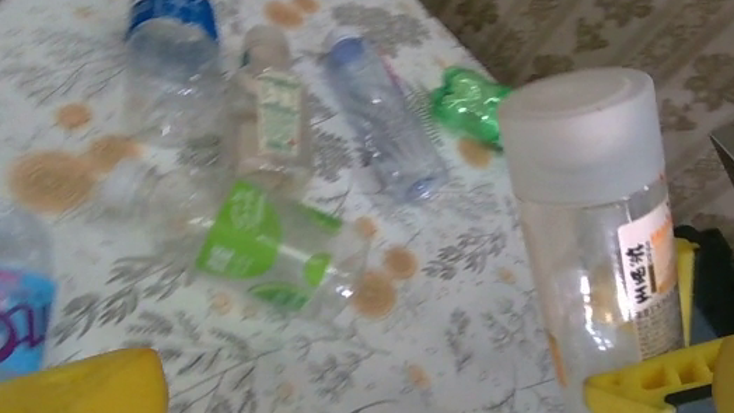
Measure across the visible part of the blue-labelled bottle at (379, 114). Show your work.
Real size ≈ 5.2 cm
Opposite edges: (355, 128), (405, 101)
Size in pixels = √((405 - 355)² + (128 - 101)²) = 57 px
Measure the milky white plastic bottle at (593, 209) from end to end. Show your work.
Real size ≈ 11.6 cm
Opposite edges: (571, 73), (620, 368)
Size in pixels = √((620 - 571)² + (368 - 73)²) = 299 px
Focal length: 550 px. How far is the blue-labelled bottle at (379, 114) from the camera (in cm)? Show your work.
Distance from the camera = focal length × real size / size in pixels = 550 × 5.2 / 57 = 50.2 cm
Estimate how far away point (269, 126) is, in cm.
37.3
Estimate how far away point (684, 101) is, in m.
0.63
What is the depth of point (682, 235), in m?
0.26
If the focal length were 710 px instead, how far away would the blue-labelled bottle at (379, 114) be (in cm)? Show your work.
Distance from the camera = focal length × real size / size in pixels = 710 × 5.2 / 57 = 64.8 cm
